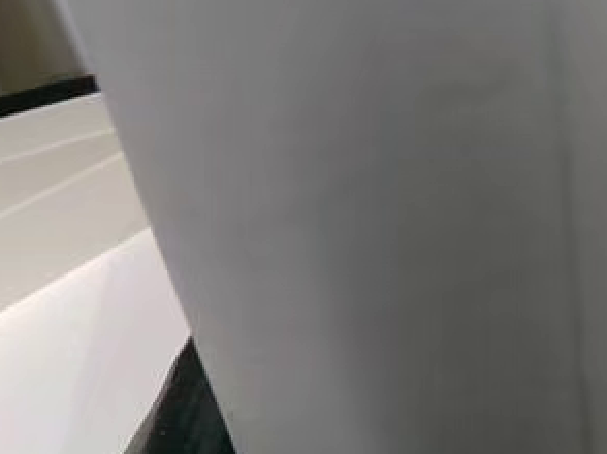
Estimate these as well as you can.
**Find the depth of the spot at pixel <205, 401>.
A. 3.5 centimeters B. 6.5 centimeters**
B. 6.5 centimeters

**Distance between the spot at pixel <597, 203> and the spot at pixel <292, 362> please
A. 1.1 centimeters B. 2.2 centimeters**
B. 2.2 centimeters

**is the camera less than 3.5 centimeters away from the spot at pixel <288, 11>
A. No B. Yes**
A. No

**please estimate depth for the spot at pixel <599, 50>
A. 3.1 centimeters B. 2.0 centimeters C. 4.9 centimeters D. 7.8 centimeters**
C. 4.9 centimeters

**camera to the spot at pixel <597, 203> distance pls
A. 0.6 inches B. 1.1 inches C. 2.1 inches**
C. 2.1 inches

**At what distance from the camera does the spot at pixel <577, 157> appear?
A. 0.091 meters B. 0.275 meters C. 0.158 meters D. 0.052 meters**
D. 0.052 meters

